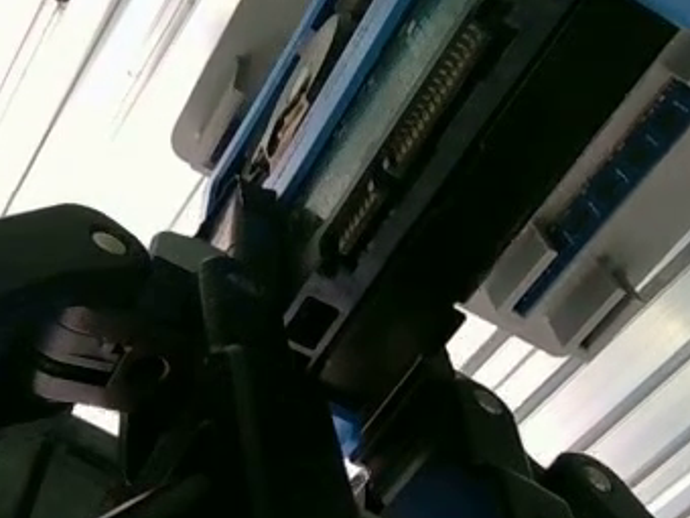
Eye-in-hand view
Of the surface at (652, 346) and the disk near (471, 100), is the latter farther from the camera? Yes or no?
No.
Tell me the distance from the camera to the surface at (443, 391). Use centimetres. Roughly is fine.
12
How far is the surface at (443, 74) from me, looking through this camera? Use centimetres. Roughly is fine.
11
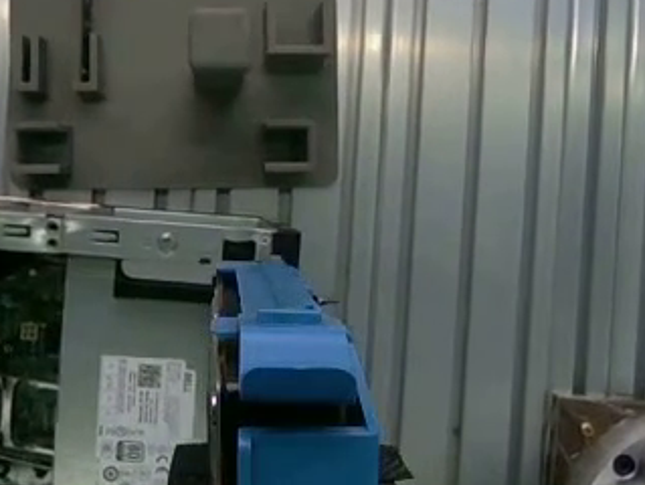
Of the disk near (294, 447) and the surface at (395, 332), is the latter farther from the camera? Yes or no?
Yes.
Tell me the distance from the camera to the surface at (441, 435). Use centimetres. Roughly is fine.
54
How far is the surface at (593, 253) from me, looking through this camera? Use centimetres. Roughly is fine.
55
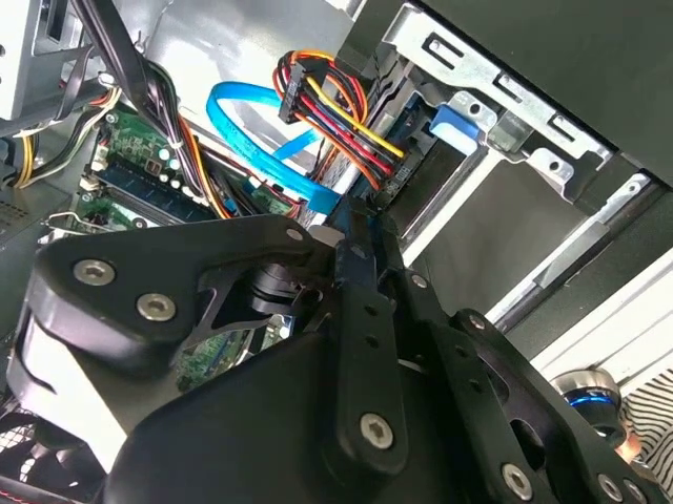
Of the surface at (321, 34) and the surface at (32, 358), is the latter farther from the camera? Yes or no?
No.
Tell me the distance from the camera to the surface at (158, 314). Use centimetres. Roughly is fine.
7
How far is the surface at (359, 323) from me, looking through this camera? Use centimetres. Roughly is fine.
8
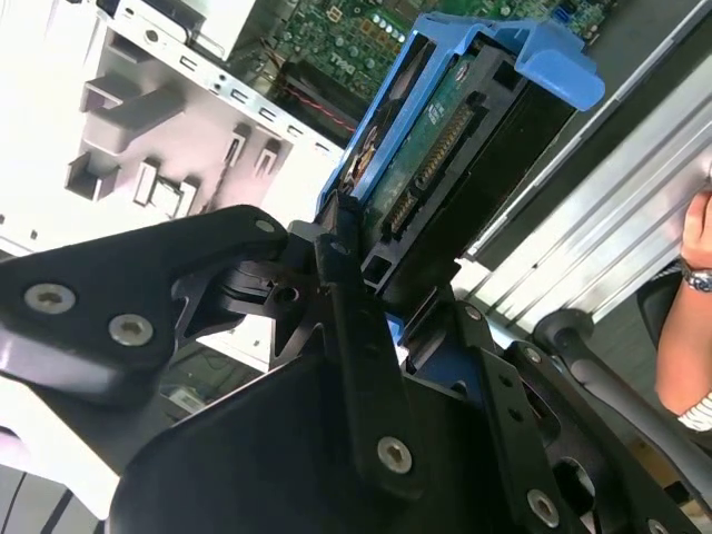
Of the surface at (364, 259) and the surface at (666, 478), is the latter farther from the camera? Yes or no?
Yes.
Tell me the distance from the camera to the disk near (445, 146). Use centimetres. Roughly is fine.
12
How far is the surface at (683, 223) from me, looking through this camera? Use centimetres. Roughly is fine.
53
